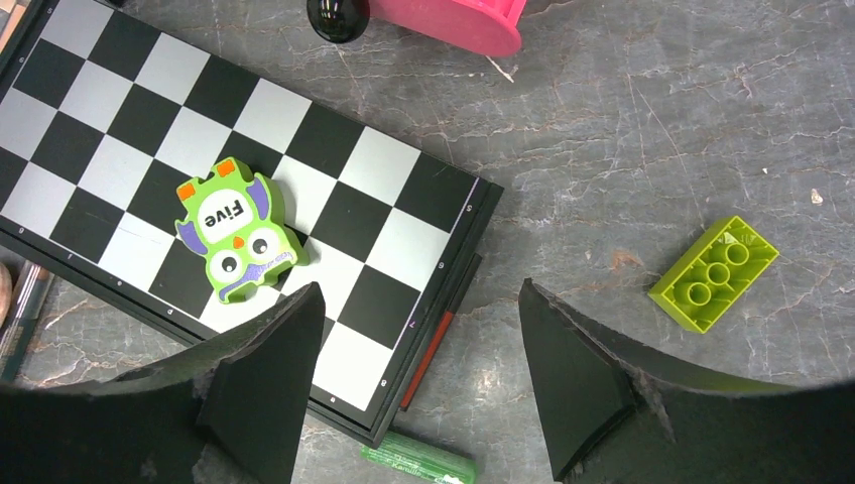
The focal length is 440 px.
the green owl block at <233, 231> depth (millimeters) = 229
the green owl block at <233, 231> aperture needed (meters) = 0.05
